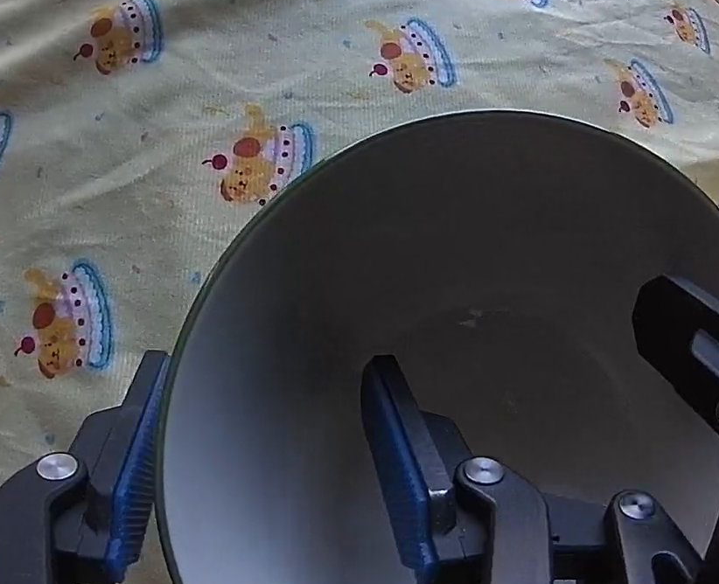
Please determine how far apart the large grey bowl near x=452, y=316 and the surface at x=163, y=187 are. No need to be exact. 11 cm or so.
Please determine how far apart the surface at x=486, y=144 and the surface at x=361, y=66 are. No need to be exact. 11 cm or so.
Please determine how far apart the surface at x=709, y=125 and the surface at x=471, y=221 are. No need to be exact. 20 cm or so.
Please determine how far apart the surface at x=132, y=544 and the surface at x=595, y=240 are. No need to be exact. 11 cm or so.
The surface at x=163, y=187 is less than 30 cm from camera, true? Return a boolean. True
